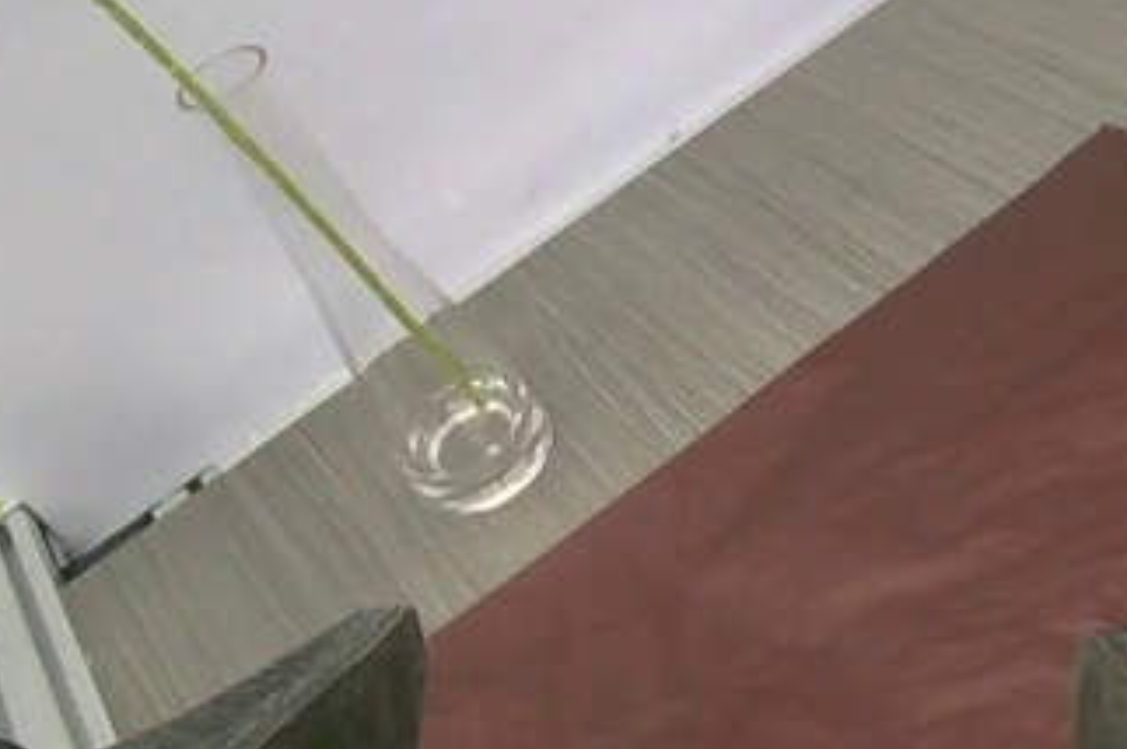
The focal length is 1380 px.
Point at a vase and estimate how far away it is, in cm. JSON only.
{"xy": [474, 435], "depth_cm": 61.6}
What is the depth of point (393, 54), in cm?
69.3
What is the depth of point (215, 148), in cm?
67.0
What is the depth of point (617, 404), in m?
0.623
